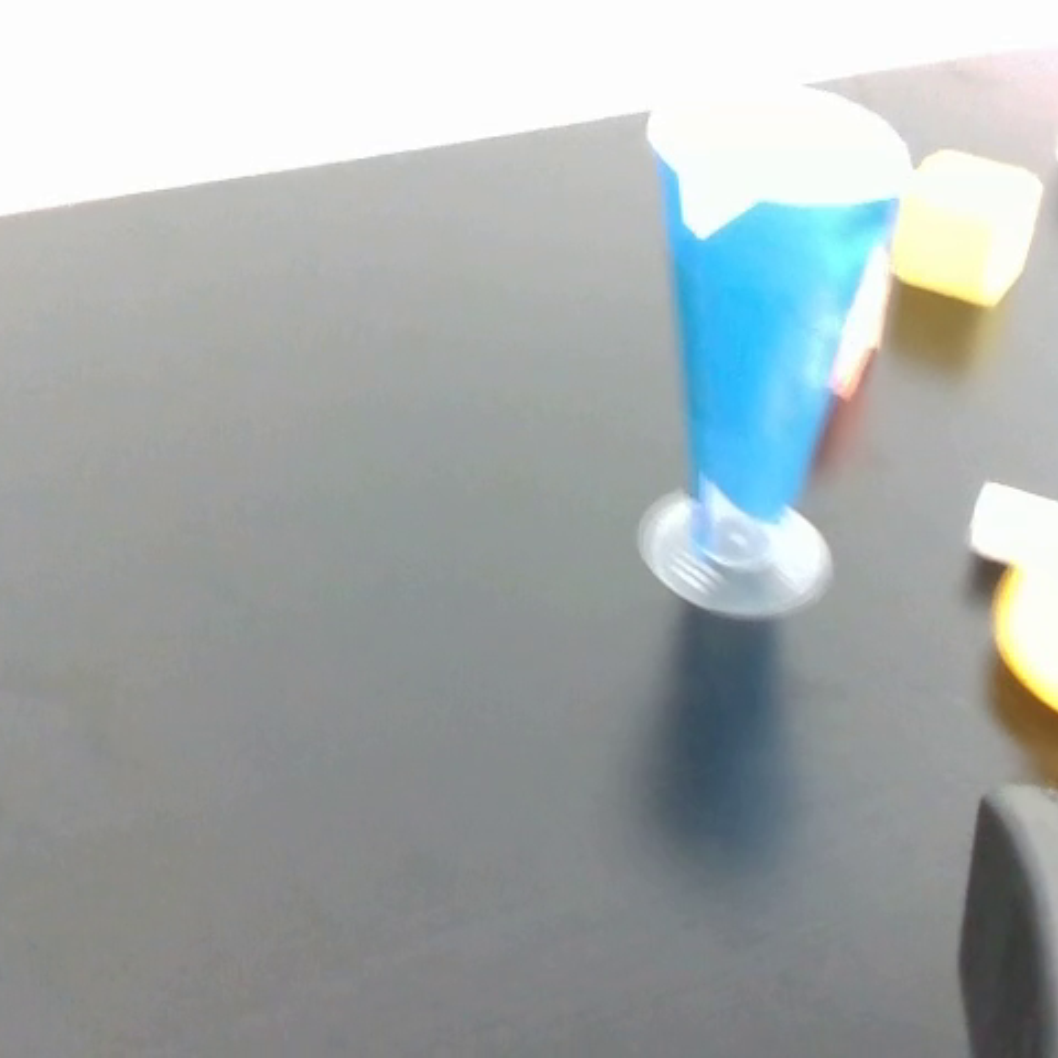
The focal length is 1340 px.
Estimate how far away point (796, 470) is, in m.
0.366
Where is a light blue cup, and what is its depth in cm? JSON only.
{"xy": [781, 186], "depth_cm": 30.2}
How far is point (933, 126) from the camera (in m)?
0.647
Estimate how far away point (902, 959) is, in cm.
29.5
